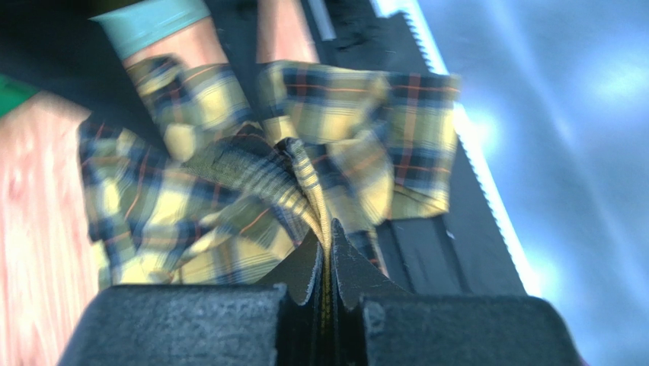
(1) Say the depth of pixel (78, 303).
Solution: 48.8 cm
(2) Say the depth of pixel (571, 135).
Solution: 37.7 cm
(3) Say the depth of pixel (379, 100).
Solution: 42.3 cm
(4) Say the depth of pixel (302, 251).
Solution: 10.5 cm
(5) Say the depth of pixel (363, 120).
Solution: 42.3 cm
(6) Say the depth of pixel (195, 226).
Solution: 45.3 cm
